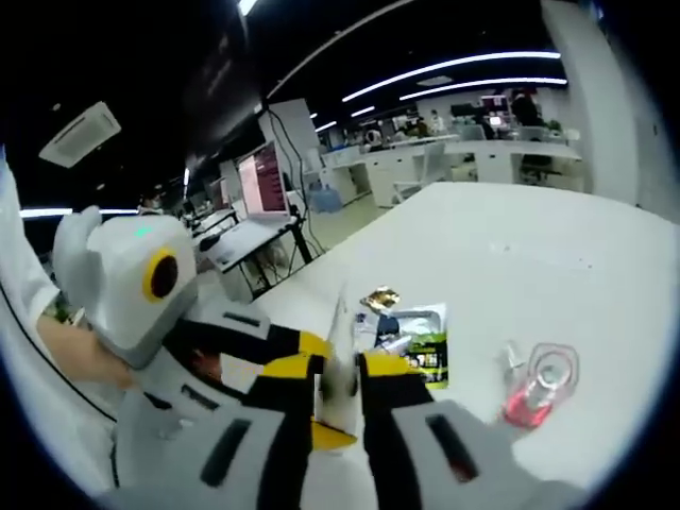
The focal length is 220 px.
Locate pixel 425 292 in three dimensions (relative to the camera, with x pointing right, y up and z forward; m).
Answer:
(0.167, -0.073, 0.397)

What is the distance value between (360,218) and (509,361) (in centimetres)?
290.3

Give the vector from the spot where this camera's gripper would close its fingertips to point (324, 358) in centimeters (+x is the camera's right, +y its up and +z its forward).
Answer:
(-2.0, -1.5, 1.0)

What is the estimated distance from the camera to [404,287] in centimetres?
43.3

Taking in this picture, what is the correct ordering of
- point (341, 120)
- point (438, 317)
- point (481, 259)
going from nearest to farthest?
point (438, 317), point (481, 259), point (341, 120)

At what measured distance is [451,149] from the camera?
2020 millimetres

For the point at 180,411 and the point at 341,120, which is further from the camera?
the point at 341,120

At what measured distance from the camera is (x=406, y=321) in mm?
348

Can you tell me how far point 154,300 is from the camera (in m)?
0.078

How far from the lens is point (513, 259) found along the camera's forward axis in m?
0.368

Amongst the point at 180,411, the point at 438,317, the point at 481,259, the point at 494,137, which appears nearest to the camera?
the point at 180,411

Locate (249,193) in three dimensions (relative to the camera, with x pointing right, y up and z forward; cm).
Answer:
(-33.5, 22.8, 77.7)

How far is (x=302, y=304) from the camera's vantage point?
49.0 centimetres

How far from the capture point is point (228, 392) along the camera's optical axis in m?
0.092

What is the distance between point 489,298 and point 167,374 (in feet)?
1.409

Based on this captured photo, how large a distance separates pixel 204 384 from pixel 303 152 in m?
5.003

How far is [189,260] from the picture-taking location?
106mm

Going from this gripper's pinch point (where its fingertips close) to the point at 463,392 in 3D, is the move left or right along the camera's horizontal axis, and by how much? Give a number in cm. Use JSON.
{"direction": "right", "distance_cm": 14.6}

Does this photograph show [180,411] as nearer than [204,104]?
Yes

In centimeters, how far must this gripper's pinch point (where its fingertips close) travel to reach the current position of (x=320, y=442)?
6.4

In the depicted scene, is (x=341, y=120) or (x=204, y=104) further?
(x=341, y=120)

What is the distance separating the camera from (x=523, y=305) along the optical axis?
0.268 metres

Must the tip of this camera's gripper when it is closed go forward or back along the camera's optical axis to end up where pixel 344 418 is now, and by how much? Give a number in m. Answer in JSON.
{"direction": "back", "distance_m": 0.027}

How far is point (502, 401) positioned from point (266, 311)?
0.500 metres

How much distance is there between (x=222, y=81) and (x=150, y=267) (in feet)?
1.992

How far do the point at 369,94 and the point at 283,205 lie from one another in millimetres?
5698

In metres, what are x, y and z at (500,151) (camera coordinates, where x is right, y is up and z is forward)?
(1.537, 0.968, 1.511)
